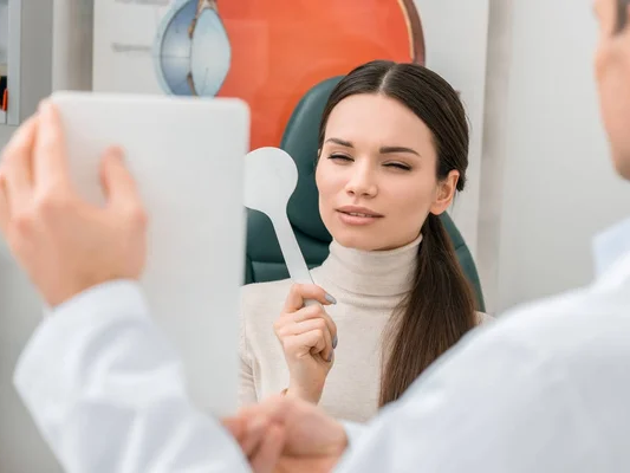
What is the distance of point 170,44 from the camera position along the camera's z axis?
181 centimetres

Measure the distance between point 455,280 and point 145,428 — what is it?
95cm

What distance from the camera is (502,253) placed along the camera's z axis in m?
2.08

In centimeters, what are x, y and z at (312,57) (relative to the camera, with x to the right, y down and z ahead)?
(-1, -38, 188)

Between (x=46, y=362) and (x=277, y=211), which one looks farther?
(x=277, y=211)

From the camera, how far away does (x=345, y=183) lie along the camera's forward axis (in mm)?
1245

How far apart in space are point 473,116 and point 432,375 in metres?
1.59

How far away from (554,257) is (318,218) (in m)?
0.69

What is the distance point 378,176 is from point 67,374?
0.85 metres

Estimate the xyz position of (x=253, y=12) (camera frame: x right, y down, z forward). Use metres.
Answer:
(-0.13, -0.46, 1.84)

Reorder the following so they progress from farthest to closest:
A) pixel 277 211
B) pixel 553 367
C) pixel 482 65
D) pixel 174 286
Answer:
pixel 482 65 → pixel 277 211 → pixel 174 286 → pixel 553 367

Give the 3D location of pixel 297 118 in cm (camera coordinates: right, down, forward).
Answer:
(-3, -22, 169)

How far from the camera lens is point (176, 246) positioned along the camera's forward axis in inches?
19.6

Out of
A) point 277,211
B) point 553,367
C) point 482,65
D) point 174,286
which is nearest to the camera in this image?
point 553,367

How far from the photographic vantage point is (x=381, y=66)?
132 centimetres

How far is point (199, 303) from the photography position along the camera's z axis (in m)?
0.51

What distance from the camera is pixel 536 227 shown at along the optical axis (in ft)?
6.74

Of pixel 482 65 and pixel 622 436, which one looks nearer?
pixel 622 436

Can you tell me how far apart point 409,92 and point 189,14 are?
70 cm

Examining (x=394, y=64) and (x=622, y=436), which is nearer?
(x=622, y=436)

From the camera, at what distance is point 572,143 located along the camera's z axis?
1989 millimetres

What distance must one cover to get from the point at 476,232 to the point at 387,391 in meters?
0.87

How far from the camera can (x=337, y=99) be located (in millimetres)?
1335
